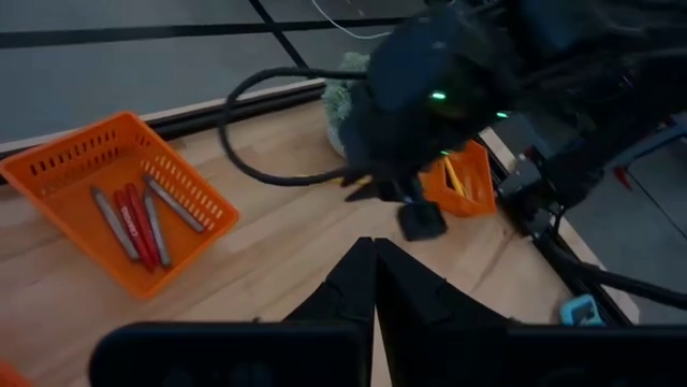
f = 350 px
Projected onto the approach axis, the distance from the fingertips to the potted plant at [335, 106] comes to thirty-seven centimetres.
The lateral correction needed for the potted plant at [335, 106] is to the left.
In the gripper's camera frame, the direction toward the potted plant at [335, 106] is up.
